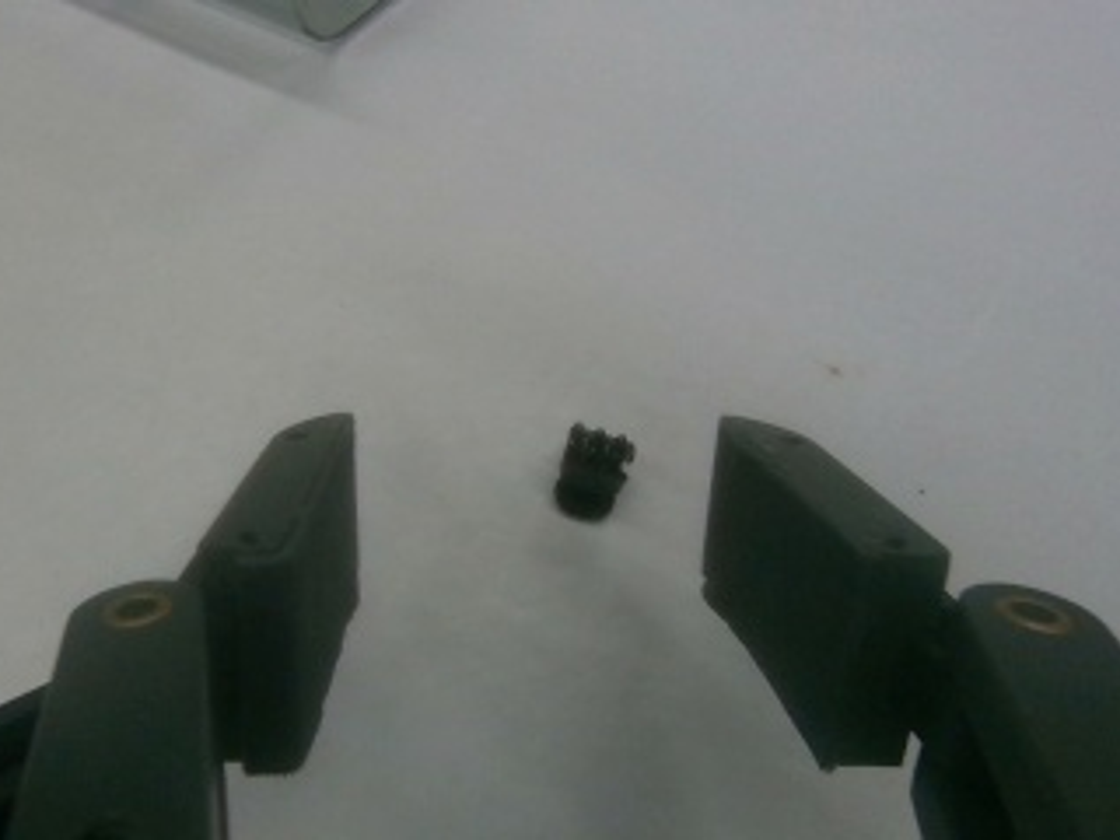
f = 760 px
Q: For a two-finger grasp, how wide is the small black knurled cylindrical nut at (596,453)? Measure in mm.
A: Around 10 mm
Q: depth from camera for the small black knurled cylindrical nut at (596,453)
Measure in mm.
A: Around 126 mm
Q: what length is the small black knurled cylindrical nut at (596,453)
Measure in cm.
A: Around 1.5 cm
